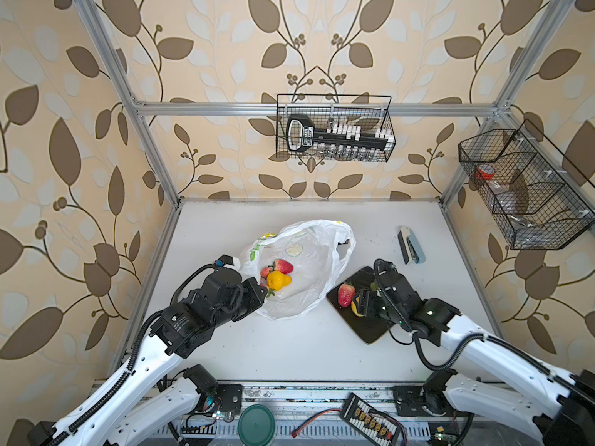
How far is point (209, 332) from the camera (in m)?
0.51
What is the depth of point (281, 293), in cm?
95.6
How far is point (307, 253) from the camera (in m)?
1.03
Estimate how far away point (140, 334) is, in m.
0.47
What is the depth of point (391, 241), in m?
1.09
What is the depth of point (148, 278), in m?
1.05
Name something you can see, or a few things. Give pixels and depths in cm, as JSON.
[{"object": "grey blue stapler", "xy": [408, 244], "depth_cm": 104.4}]
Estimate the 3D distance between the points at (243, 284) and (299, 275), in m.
0.39
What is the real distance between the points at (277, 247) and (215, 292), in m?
0.42
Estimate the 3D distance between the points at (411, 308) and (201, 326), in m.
0.43
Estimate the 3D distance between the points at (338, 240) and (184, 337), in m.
0.44
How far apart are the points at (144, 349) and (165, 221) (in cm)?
85.2
